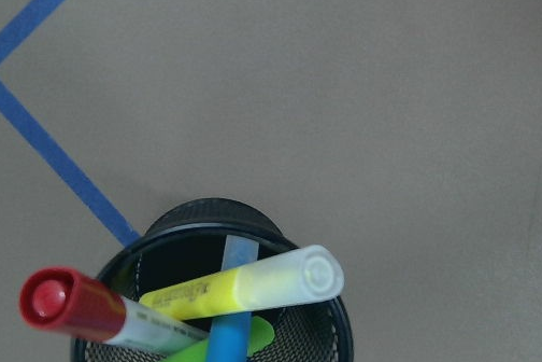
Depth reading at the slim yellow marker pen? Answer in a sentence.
It's 136 mm away.
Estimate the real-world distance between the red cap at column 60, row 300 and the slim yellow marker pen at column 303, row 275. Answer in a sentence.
I'd say 64 mm.
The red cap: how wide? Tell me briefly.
Something like 16 mm.
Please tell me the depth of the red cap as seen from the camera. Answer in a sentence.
The camera is 120 mm from the red cap.
